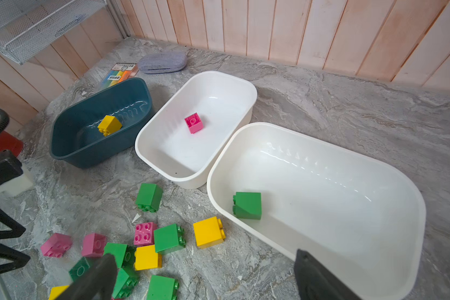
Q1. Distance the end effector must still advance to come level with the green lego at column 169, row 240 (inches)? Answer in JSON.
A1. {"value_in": 5.3}

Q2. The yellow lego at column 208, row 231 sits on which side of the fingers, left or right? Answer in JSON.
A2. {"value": "right"}

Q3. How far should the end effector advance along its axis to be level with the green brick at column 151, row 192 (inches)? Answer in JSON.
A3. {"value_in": 8.1}

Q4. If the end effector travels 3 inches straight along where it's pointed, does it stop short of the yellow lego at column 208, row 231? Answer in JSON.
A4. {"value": true}

